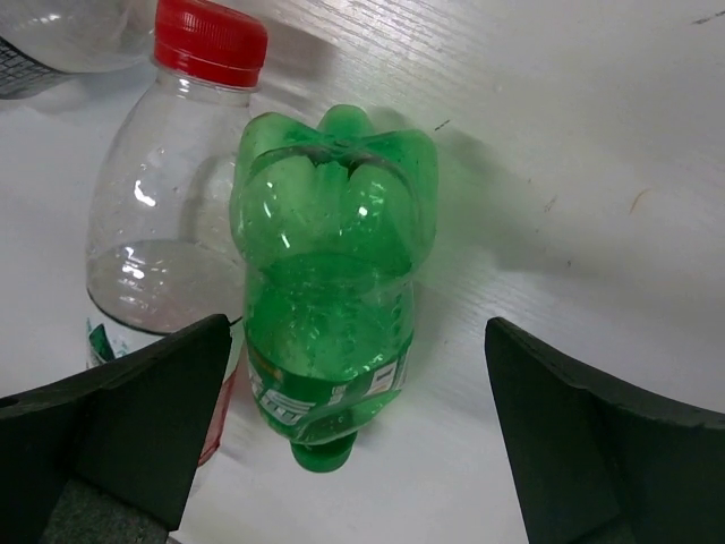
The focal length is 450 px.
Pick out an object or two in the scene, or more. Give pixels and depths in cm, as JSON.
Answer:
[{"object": "counter", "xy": [589, 170], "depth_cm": 14.5}, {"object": "green bottle", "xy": [334, 260], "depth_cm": 11.9}, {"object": "red-capped bottle", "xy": [159, 227], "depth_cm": 15.6}]

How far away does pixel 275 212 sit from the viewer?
0.116 meters

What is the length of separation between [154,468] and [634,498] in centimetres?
9.6

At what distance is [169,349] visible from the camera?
4.33 inches

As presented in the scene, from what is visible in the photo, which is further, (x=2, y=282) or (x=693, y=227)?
(x=2, y=282)

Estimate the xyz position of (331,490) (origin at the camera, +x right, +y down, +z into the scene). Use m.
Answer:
(-0.023, 0.124, 0.247)

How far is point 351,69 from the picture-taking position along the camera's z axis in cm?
15.5

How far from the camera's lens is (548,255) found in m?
0.160

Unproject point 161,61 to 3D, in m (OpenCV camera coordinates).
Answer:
(-0.062, -0.060, 0.129)

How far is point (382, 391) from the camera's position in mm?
155

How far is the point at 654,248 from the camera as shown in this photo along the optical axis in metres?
0.149

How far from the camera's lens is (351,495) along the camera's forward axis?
0.801ft

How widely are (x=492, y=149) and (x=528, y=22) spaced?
0.039m

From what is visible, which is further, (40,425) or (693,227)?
(693,227)

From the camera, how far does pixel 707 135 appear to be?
0.432ft

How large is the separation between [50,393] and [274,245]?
0.191 feet

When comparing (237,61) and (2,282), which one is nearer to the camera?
(237,61)

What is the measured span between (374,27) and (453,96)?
0.115 feet
